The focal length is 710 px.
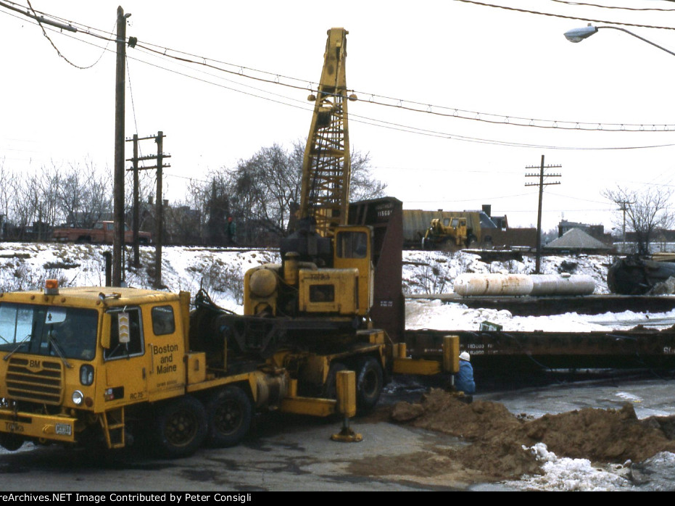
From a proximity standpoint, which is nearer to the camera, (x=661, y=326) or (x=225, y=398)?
(x=225, y=398)

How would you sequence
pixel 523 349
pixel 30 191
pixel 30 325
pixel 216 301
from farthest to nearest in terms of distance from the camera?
pixel 30 191, pixel 216 301, pixel 523 349, pixel 30 325

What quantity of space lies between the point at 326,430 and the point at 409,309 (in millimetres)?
16215

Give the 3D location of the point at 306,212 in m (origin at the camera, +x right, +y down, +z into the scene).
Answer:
(-0.80, -1.05, 18.07)

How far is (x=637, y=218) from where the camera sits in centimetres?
7127

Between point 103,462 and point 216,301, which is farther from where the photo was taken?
point 216,301

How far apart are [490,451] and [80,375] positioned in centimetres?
565

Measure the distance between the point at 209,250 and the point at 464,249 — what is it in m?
23.7

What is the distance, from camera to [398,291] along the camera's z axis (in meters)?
16.3

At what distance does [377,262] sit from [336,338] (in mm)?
2709

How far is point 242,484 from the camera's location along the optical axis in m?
8.34

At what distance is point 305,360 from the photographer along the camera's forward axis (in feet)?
42.0

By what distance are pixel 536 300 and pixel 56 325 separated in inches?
984

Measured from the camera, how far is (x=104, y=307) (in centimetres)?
876

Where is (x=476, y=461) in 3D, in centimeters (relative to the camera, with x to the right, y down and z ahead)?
(194, 290, 987)

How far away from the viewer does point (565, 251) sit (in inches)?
2202

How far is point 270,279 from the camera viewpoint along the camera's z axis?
12.9 metres

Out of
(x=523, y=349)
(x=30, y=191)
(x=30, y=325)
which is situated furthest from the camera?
(x=30, y=191)

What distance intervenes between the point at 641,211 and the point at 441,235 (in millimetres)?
25030

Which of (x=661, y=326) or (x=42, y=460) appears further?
(x=661, y=326)

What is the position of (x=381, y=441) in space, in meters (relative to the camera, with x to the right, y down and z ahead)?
(0.71, 3.01, 11.35)

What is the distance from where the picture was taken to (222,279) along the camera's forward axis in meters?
31.6

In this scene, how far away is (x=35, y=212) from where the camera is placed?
148 feet
